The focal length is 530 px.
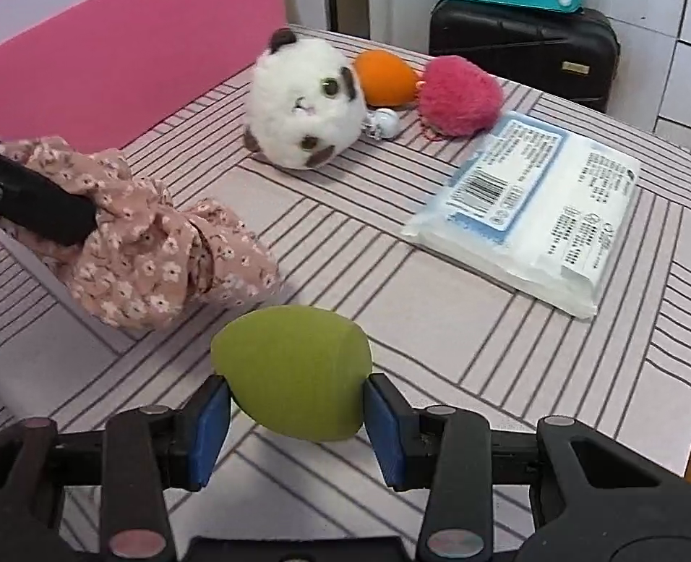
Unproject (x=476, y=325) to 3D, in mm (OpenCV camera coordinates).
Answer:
(59, 20, 239)

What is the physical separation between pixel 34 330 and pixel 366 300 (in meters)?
0.164

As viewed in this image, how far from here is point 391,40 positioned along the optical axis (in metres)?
1.189

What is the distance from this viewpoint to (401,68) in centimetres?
34.6

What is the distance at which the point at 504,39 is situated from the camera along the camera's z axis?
0.854 metres

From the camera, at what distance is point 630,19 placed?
90.1 cm

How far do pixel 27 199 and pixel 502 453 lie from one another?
0.144 m

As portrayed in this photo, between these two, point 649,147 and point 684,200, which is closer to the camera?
point 684,200

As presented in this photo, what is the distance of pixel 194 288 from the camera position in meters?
0.188

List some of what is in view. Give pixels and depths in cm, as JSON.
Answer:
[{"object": "green egg-shaped sponge", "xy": [295, 381], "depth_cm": 14.0}]

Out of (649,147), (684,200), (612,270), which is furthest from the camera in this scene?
(649,147)

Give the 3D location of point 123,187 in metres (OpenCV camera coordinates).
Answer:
(-0.075, -0.032, 0.171)

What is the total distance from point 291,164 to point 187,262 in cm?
13.9

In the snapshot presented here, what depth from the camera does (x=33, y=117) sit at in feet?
0.878

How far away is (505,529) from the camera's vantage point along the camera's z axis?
168mm

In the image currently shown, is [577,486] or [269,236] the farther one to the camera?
[269,236]

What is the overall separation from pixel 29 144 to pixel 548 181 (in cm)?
24.8

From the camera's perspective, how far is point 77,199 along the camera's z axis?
16.0 centimetres
